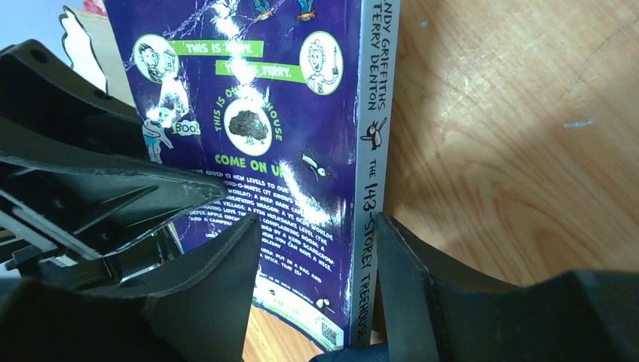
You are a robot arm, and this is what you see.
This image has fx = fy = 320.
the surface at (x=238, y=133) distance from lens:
161 millimetres.
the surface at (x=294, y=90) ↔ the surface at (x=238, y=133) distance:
43 millimetres.
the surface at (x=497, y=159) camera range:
122 millimetres.
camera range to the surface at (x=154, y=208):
184 millimetres.
